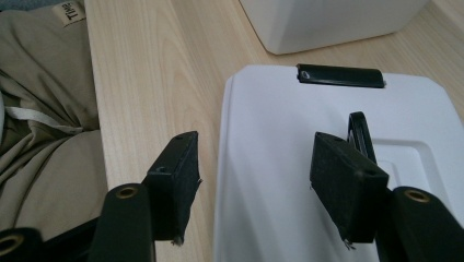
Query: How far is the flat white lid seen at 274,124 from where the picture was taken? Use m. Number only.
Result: 0.163
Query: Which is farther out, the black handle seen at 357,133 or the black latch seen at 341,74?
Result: black latch
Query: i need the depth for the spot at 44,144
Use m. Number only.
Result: 0.282
